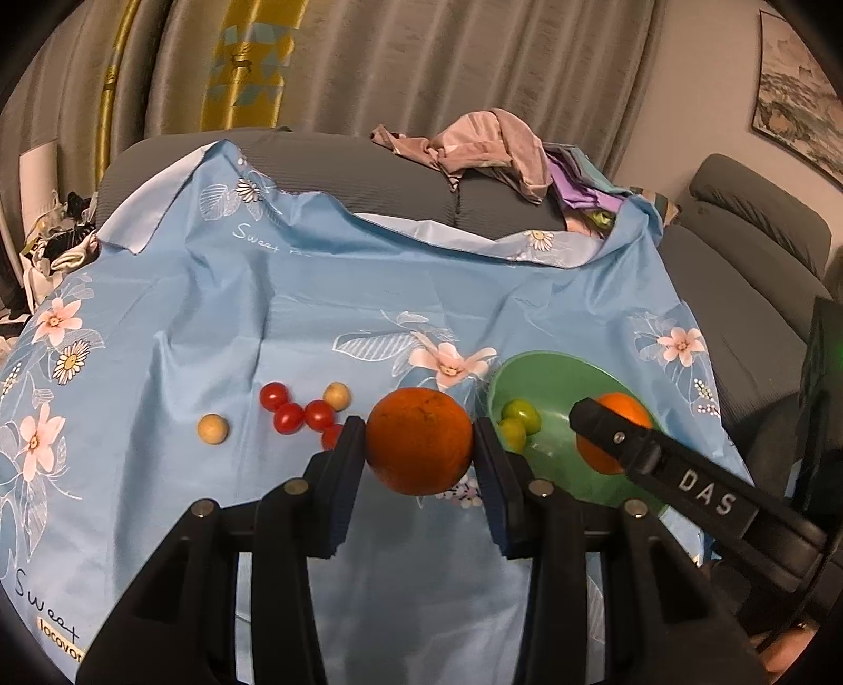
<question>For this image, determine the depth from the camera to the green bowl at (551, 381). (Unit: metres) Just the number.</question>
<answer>0.328</answer>
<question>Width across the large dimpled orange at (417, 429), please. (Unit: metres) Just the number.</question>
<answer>0.036</answer>
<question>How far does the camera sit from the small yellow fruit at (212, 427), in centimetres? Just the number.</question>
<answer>21.7</answer>
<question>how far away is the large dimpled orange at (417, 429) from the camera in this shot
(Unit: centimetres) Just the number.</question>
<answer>10.3</answer>
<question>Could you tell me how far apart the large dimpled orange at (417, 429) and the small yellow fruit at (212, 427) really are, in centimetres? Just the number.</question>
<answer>20.9</answer>
